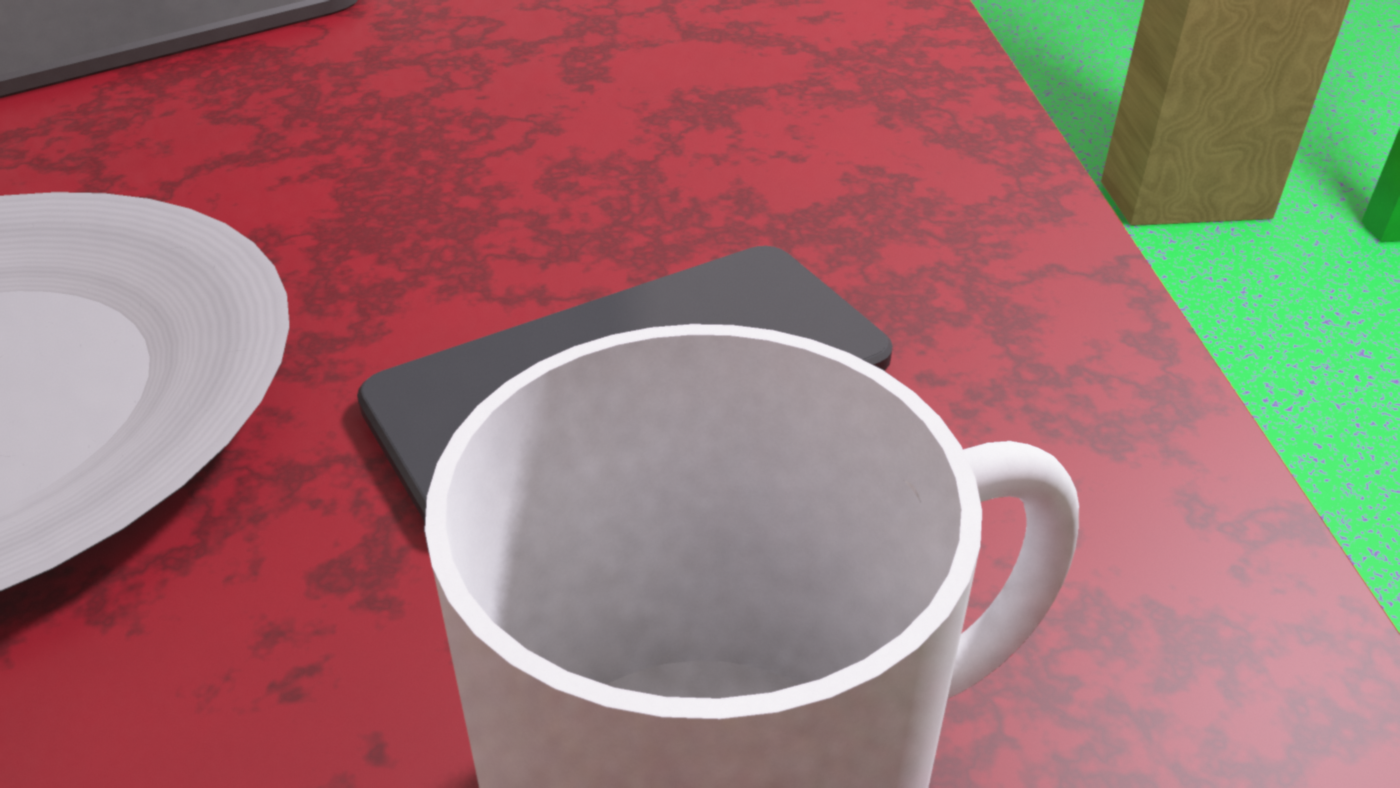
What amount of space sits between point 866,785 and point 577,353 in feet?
0.290

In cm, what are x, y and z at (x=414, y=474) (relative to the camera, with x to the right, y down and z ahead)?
(-7.7, 2.2, 32.1)

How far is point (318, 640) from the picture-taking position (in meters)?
0.289

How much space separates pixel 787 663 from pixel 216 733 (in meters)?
0.129

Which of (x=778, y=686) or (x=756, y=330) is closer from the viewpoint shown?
(x=756, y=330)

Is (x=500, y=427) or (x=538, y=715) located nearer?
(x=538, y=715)

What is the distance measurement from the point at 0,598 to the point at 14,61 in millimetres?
321

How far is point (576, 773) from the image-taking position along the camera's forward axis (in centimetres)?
16.9

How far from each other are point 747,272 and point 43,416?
0.713 ft

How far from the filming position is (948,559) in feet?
0.636

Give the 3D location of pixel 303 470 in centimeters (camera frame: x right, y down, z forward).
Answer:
(-11.1, 2.1, 33.5)

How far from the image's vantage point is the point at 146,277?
1.288 ft

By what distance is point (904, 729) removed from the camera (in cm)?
17.6

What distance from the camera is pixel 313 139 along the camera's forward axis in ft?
1.596

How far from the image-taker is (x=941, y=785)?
258mm

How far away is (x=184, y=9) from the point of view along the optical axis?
1.857 feet

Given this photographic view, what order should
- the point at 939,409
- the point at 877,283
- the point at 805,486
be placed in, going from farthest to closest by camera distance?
the point at 877,283
the point at 939,409
the point at 805,486

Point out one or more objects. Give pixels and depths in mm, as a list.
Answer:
- mug (724, 566): 258 mm
